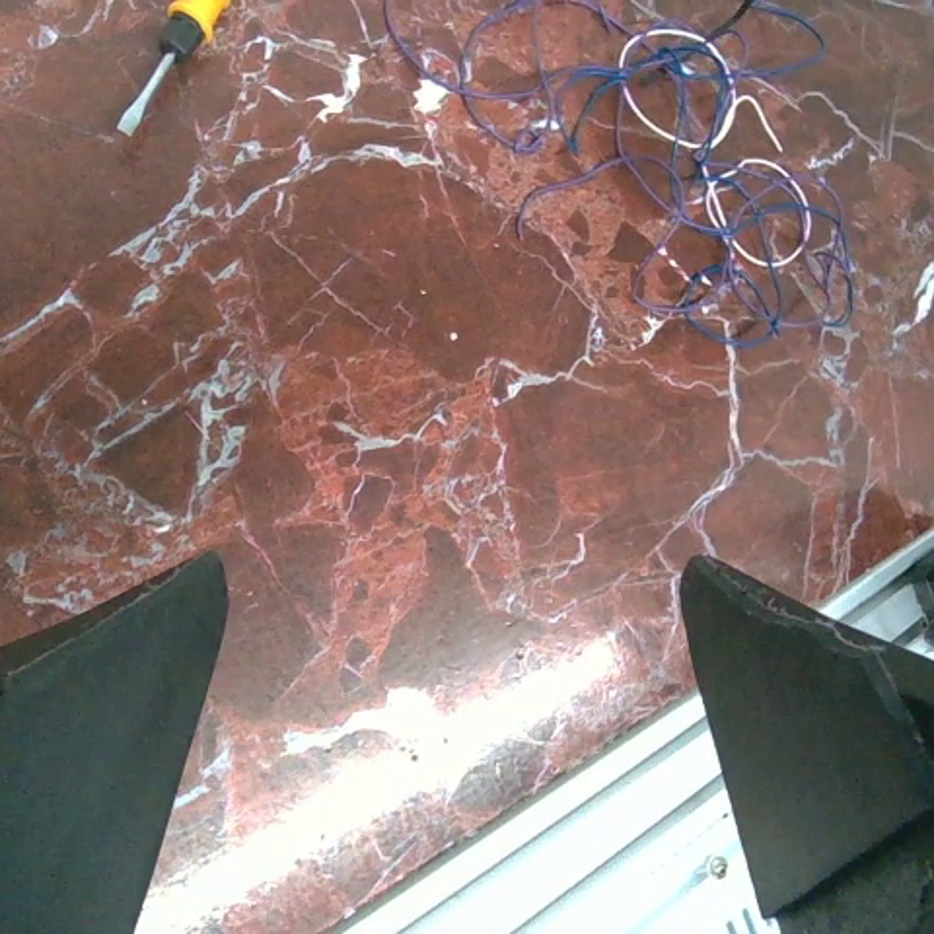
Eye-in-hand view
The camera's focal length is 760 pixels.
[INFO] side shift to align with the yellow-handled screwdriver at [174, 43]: left: 4in
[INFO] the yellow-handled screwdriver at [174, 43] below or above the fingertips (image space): above
